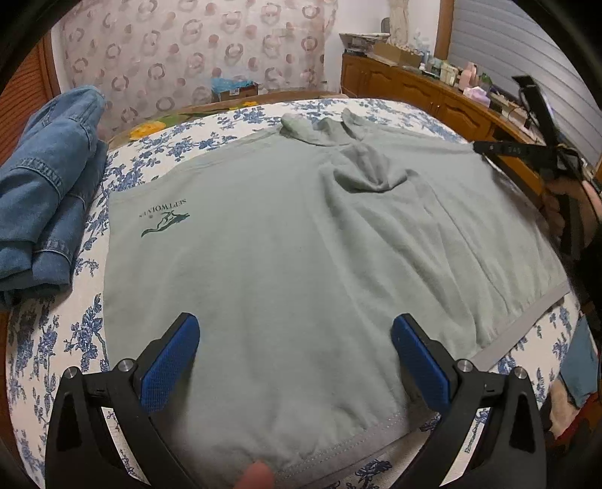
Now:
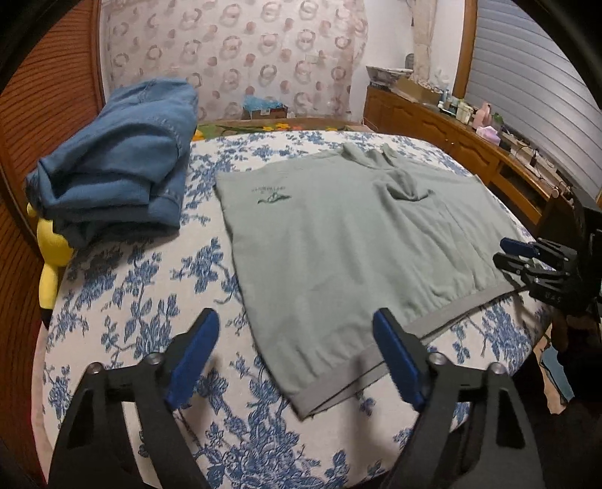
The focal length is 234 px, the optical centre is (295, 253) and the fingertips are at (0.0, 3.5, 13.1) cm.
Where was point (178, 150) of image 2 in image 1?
[56, 187]
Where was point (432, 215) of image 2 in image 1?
[411, 214]
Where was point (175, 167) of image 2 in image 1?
[60, 207]
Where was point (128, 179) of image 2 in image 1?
[6, 246]
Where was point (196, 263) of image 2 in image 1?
[82, 332]
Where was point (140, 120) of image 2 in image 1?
[8, 172]
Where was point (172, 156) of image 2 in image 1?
[46, 200]
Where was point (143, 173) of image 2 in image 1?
[17, 236]
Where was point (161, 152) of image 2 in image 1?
[32, 202]
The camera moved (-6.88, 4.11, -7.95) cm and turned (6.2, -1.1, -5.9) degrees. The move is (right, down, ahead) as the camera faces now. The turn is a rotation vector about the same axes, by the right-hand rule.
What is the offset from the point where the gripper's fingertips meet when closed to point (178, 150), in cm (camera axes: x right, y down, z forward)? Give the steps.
In image 1: (56, 187)
Lens distortion: too large to triangulate
Depth ≈ 19.2 cm
Right of the camera ≈ -11.4 cm
Down from the camera ≈ -10.0 cm
Offset = (right, down, depth) - fingertips = (-11.4, -10.0, 19.2) - (0.0, 3.5, 13.1) = (-11.4, -13.5, 6.1) cm
Between the fingers? no
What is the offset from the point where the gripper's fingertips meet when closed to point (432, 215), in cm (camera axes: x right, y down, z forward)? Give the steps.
In image 1: (411, 214)
Lens distortion: too large to triangulate
Depth ≈ 23.9 cm
Right of the camera ≈ 16.1 cm
Down from the camera ≈ -4.4 cm
Offset = (right, down, depth) - fingertips = (16.1, -4.4, 23.9) - (0.0, 3.5, 13.1) = (16.1, -7.9, 10.8) cm
Between the fingers? no
